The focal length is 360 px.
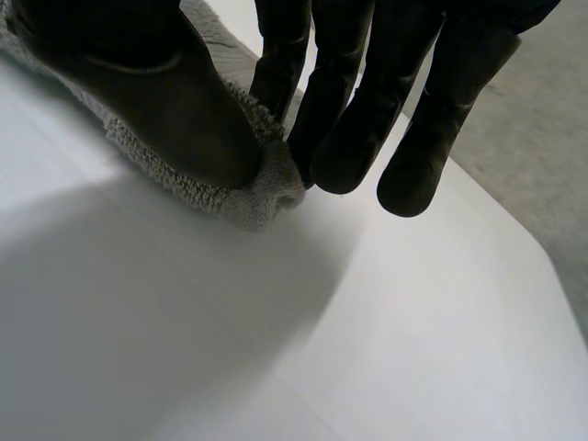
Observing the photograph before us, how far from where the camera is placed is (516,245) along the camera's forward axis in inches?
17.83

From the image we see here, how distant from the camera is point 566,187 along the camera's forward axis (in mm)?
528

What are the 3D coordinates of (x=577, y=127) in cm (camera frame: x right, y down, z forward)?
(39.8, -12.6, 49.8)

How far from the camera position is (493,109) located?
1.748 ft

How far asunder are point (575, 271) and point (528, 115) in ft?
0.85

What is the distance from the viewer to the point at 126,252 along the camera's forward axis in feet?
0.39

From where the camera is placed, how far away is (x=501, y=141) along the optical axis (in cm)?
54.3

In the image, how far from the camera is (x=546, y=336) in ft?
1.03

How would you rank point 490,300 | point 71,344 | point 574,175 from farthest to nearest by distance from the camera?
point 574,175, point 490,300, point 71,344

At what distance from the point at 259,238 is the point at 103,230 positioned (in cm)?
6.6

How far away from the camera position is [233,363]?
0.398 feet

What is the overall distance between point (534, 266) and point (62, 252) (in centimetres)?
49.8

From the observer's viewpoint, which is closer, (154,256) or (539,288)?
(154,256)

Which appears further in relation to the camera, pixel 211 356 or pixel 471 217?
pixel 471 217

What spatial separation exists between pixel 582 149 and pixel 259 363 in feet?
1.92

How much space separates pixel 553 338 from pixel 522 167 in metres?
0.31

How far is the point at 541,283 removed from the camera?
41.3 centimetres

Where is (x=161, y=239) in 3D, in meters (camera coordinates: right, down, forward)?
(-0.047, 0.008, 0.130)

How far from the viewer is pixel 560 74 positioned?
0.49 meters

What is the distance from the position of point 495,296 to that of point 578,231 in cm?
36.7

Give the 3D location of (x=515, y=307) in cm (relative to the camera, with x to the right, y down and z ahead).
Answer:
(19.4, 7.8, 31.0)

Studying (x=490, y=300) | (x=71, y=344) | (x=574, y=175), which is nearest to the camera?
(x=71, y=344)

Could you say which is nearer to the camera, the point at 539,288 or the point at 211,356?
the point at 211,356
